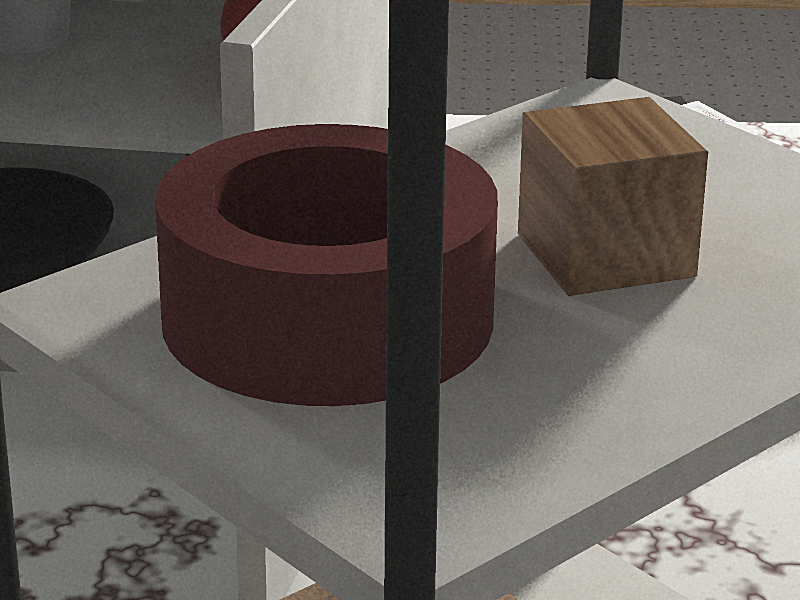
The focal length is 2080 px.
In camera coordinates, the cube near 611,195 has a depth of 0.72 m.
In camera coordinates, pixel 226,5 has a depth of 1.15 m.
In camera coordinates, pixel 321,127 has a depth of 0.74 m.
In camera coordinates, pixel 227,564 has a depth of 1.03 m.
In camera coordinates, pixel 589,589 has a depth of 0.99 m.
